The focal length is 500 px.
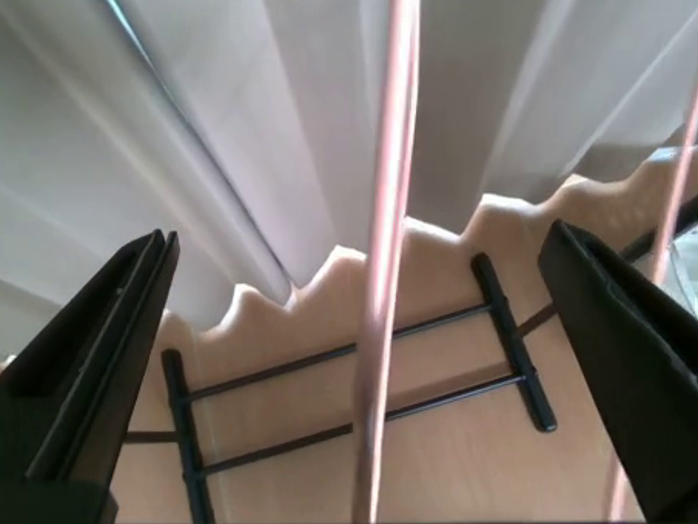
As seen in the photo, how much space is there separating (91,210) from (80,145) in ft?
0.39

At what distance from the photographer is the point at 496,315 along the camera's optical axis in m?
1.16

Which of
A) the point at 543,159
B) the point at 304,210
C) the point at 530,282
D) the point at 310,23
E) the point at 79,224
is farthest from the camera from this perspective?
the point at 530,282

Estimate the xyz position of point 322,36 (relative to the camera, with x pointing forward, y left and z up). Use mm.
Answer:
(520, 27, 233)

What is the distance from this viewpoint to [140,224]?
734mm

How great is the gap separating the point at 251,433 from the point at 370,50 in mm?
877

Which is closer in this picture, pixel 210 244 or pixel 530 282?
pixel 210 244

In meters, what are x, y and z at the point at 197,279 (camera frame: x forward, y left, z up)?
(0.985, 0.299, -0.035)

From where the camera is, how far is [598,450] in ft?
3.52

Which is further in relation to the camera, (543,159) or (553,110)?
(543,159)

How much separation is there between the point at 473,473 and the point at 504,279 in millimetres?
439

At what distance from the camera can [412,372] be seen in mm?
1148

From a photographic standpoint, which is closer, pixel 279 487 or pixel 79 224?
pixel 79 224

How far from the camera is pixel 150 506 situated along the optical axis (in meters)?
1.08

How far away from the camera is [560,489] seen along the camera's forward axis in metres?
1.05

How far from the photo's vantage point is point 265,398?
114.5 cm

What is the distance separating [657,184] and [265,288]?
97.9 cm

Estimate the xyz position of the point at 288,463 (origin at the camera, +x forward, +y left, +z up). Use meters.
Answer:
(1.097, 0.132, -0.441)

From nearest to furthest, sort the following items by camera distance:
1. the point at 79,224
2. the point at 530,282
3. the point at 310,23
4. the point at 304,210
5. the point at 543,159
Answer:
the point at 310,23 < the point at 79,224 < the point at 304,210 < the point at 543,159 < the point at 530,282

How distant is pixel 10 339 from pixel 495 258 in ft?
3.57

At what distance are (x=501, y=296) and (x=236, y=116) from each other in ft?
2.63

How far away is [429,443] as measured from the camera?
3.594 ft

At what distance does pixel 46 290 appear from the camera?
0.81 m
